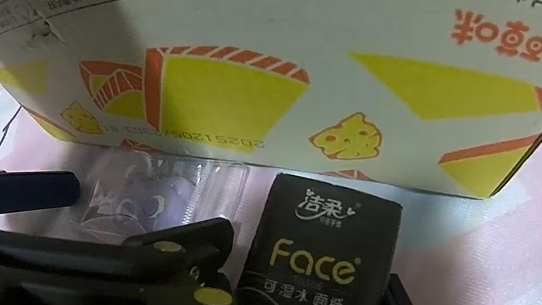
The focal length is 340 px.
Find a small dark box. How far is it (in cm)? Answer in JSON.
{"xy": [312, 282], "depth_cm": 10.0}
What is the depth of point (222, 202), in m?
0.14
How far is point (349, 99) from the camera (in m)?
0.09
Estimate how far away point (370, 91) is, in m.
0.09
